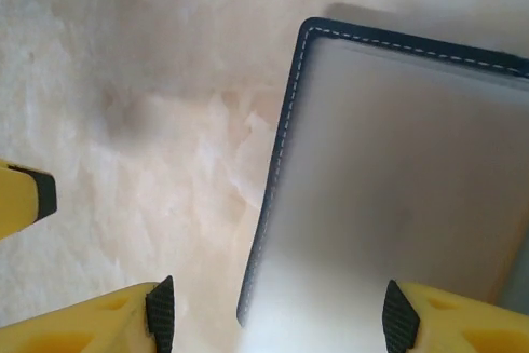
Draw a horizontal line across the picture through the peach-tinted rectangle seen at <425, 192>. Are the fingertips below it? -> yes
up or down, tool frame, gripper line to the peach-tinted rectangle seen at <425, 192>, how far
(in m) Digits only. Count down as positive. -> -0.015
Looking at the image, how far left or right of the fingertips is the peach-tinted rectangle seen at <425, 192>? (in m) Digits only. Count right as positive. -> 0.037
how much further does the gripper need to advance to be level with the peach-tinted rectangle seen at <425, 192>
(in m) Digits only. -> 0.021
